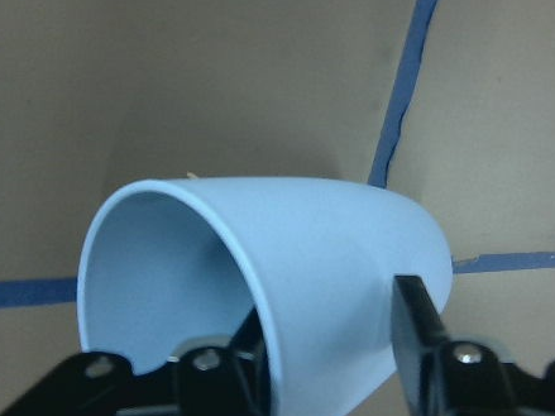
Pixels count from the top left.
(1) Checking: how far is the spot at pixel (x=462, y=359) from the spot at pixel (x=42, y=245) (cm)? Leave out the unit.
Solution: 13.7
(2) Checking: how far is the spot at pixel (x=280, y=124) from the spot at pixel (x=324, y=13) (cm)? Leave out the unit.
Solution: 4.1
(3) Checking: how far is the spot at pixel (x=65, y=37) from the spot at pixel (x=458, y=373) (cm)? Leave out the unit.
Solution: 13.5
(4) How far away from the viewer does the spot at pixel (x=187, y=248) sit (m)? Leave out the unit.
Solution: 0.204
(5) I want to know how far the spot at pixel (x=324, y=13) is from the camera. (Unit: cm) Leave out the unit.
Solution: 19.4
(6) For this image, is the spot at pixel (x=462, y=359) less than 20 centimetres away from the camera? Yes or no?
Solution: yes
